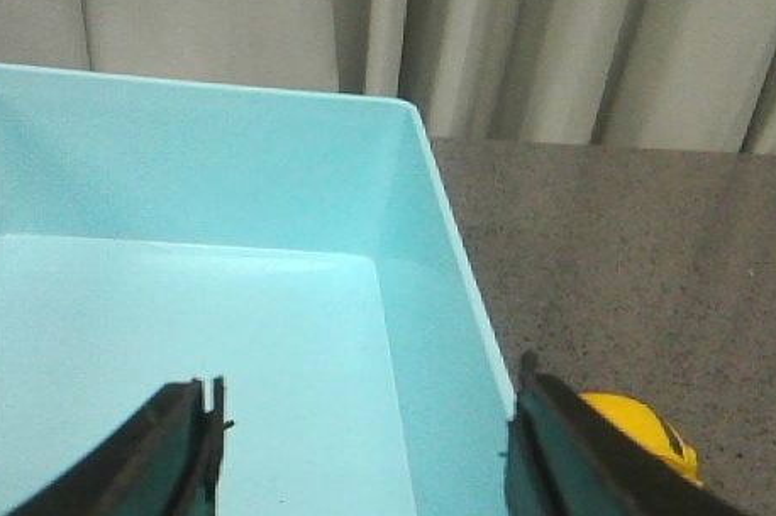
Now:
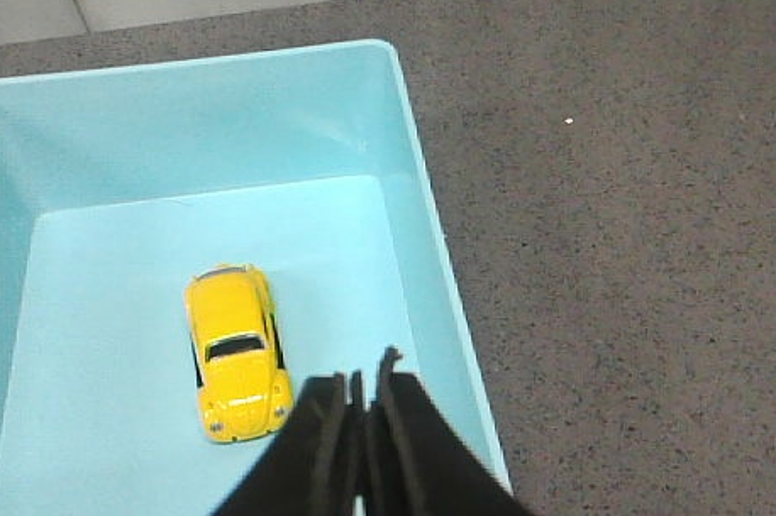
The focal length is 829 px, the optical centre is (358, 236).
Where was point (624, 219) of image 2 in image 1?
[634, 335]
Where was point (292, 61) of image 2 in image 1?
[309, 102]
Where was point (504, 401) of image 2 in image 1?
hidden
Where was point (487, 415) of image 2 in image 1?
[505, 375]
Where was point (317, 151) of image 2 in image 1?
[314, 218]
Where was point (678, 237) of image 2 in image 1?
[694, 359]
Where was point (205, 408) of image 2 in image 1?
hidden
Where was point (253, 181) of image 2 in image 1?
[239, 242]
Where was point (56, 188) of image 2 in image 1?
[27, 206]
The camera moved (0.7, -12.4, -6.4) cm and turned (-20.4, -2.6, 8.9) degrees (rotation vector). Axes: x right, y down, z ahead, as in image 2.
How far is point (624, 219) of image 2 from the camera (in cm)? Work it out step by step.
Same point in image 1: (634, 335)
Lens distortion: small
Corrected for the turn = (634, 335) rotated by (20.4, 2.6, -8.9) degrees = (675, -14)
Parallax in y = -14 - 219 = -233 px
Pixels from centre = -14 - 236 = -250 px
Depth = (focal length × move down - pixels from centre × move ahead) / parallax = (829 × (-12.4) - (-250) × (-6.4)) / (-233) = (-10279.6 - 1600) / (-233) = -11879.6 / (-233) = 51.0 cm
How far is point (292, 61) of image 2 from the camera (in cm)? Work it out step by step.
Same point in image 1: (309, 102)
Lens distortion: small
Corrected for the turn = (309, 102) rotated by (20.4, 2.6, -8.9) degrees = (295, -224)
Parallax in y = -224 - 61 = -285 px
Pixels from centre = -224 - 236 = -460 px
Depth = (focal length × move down - pixels from centre × move ahead) / parallax = (829 × (-12.4) - (-460) × (-6.4)) / (-285) = (-10279.6 - 2944) / (-285) = -13223.6 / (-285) = 46.4 cm
